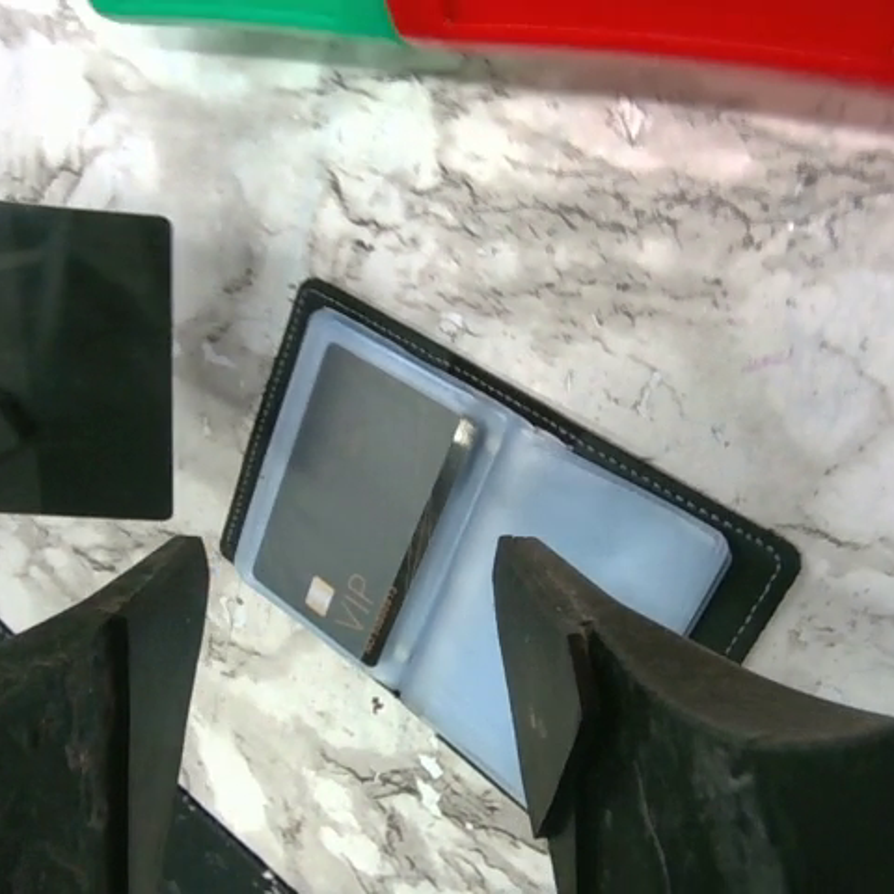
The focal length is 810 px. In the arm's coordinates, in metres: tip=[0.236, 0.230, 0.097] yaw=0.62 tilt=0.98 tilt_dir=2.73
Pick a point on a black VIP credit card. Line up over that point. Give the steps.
Black VIP credit card: at (380, 447)
Spot straight below the gripper: (536, 502)
Error right in the picture ≈ -0.047 m
Error up in the picture ≈ 0.013 m
Picture right, in the arm's axes = (cos(yaw), sin(yaw)) = (cos(0.62), sin(0.62)) = (0.814, 0.581)
Picture up, in the arm's axes = (-sin(yaw), cos(yaw)) = (-0.581, 0.814)
Move = error right · picture right + error up · picture up = -0.047 · (0.814, 0.581) + 0.013 · (-0.581, 0.814) = (-0.046, -0.017) m
New position = tip + move = (0.236, 0.230) + (-0.046, -0.017) = (0.190, 0.213) m
Length of the move = √((-0.046)² + (-0.017)²) = 0.049 m
Lined up before moving (within 0.02 m)? 0.049 ≥ 0.02, so no
